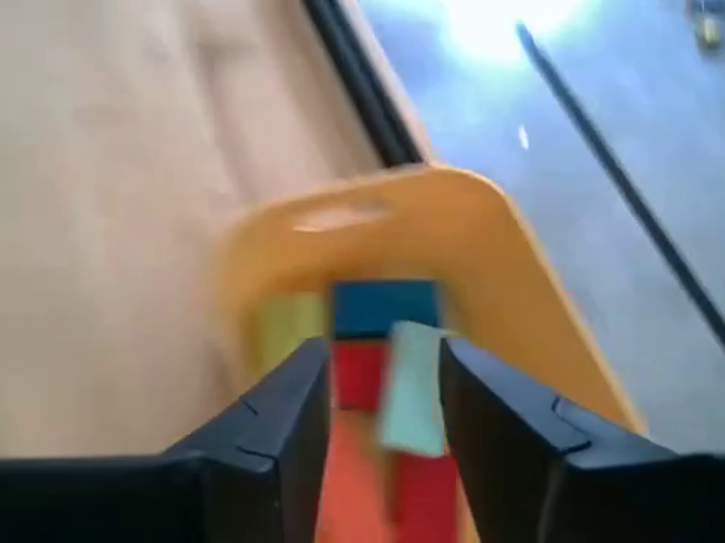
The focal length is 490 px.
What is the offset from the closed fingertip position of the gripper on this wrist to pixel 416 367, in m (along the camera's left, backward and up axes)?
(-0.018, -0.122, -0.026)

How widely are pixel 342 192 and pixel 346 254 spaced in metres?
0.050

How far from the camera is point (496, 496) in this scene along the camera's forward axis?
7.7cm

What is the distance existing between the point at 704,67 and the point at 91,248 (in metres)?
2.512

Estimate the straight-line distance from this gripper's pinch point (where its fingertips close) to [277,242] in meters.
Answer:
0.117

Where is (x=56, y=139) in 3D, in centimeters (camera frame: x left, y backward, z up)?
(16.9, -26.3, 7.3)

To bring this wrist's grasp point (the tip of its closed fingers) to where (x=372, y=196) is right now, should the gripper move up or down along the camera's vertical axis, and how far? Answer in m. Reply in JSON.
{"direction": "up", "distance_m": 0.052}

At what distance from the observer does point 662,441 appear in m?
1.301

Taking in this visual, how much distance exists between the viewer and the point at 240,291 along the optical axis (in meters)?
0.213

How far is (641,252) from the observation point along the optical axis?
5.070ft

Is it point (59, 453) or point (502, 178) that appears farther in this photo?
point (502, 178)

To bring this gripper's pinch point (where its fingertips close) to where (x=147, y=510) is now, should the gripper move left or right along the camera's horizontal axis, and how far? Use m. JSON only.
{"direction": "left", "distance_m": 0.022}

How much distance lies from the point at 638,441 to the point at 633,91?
2156 mm

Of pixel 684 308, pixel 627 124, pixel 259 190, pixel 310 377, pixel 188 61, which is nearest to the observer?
pixel 310 377

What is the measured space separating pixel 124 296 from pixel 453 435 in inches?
7.83

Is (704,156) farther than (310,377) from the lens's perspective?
Yes

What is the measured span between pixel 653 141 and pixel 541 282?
1.882m

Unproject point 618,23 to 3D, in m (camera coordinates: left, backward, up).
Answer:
(-1.034, -2.019, 1.007)

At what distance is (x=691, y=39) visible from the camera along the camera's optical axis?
6.905 feet

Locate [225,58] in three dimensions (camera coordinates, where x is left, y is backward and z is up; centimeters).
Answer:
(9.0, -31.7, 13.9)

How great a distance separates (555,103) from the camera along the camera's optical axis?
171.5cm

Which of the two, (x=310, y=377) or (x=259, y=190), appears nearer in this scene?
(x=310, y=377)

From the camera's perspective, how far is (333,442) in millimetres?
226

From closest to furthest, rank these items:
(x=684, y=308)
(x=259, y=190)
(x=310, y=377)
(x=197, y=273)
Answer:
(x=310, y=377), (x=197, y=273), (x=259, y=190), (x=684, y=308)

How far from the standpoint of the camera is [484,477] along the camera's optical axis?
3.20 inches

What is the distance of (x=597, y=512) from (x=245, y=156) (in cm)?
27.4

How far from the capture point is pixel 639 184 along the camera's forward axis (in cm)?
166.4
